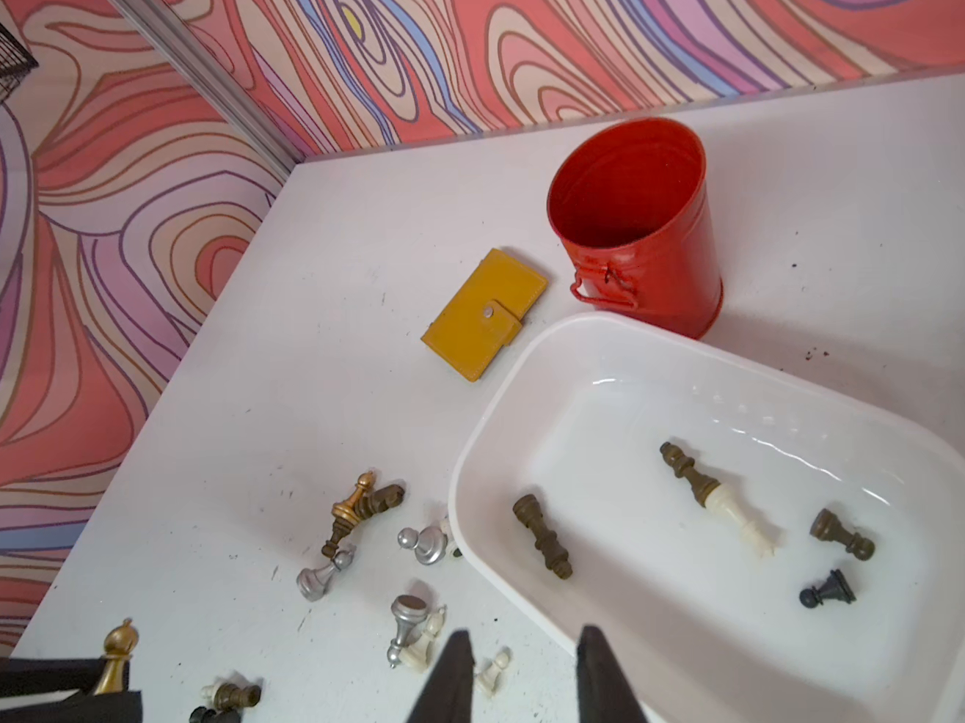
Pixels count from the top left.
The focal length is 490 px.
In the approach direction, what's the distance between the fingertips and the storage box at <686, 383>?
21.8 cm.
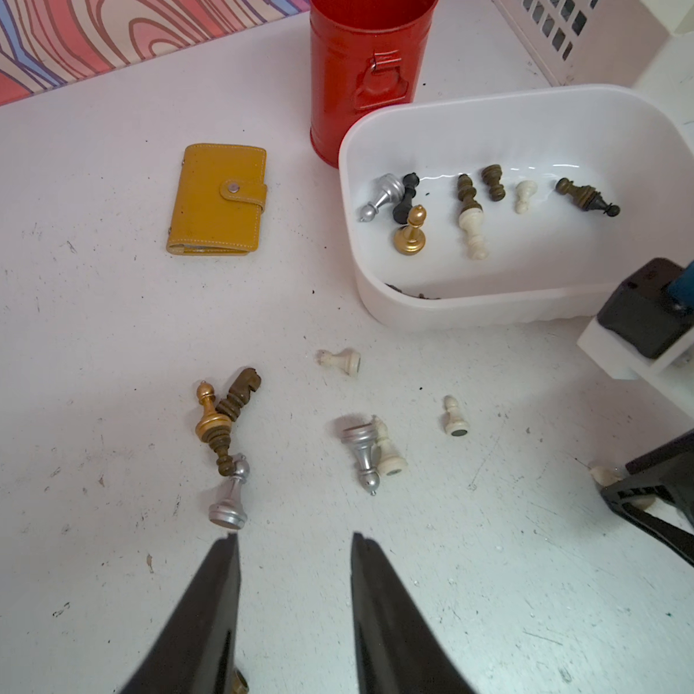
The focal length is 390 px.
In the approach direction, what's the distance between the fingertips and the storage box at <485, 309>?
16.4 cm.
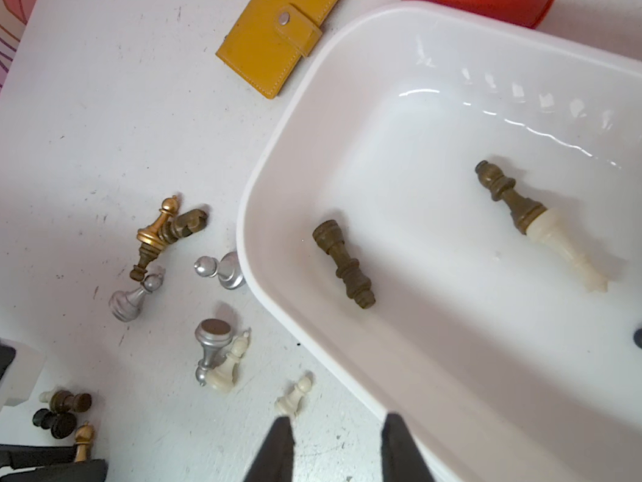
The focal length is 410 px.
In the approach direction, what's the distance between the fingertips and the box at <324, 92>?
18.5 cm.
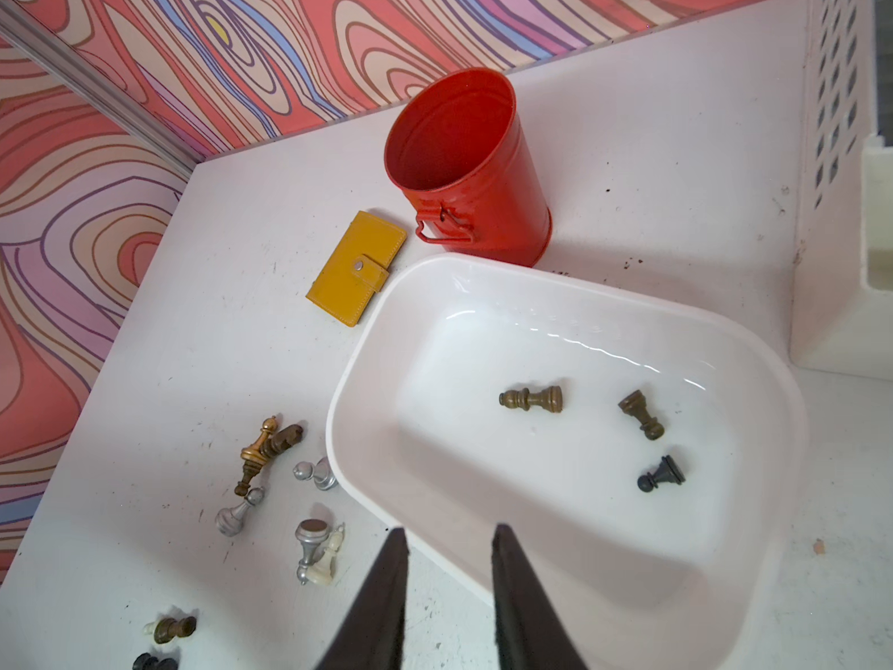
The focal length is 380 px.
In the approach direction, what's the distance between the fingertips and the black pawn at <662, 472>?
10.4 cm.
